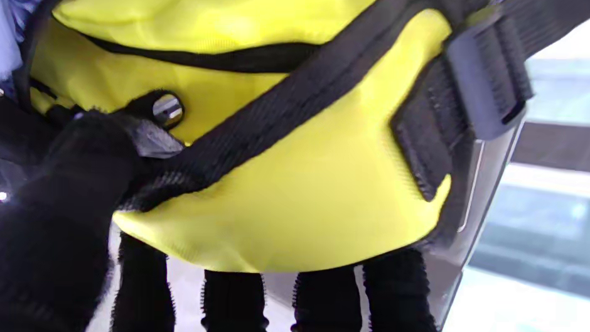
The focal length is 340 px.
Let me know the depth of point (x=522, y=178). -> 17.9 inches.
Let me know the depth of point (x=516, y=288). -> 17.3 inches.
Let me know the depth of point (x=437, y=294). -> 19.0 inches.
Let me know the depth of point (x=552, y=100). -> 17.8 inches.
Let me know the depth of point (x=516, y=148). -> 18.2 inches.
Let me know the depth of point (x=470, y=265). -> 18.4 inches.
